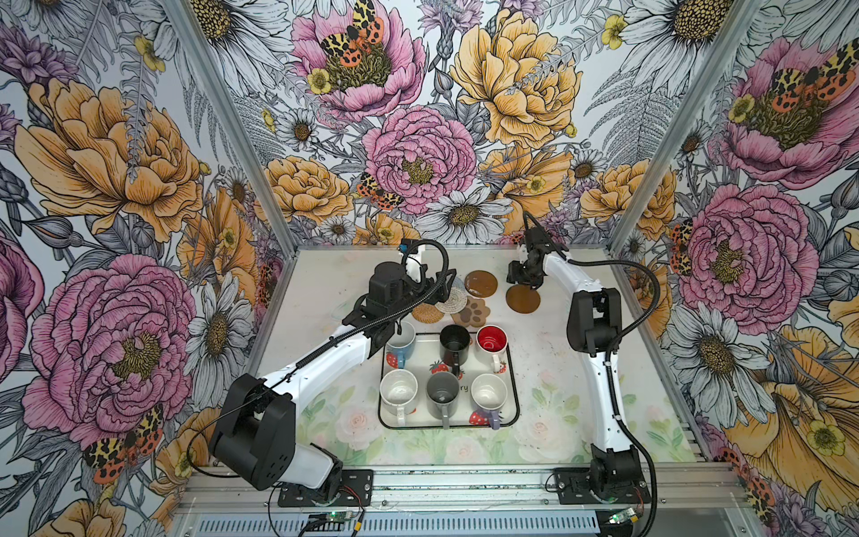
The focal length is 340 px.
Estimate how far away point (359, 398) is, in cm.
88.0
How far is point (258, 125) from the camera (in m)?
0.944
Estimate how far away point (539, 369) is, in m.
0.941
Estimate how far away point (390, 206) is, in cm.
115.7
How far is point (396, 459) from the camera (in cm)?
80.0
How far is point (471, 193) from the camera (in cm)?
112.0
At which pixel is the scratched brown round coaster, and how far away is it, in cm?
(480, 283), 114.0 cm
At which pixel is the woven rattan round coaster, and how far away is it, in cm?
(426, 313), 105.8 cm
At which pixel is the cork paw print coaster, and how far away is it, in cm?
(475, 313), 105.9 cm
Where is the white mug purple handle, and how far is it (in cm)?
(488, 392), 88.9 cm
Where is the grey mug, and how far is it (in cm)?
(443, 389), 86.7 cm
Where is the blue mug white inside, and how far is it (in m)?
(401, 347), 0.868 m
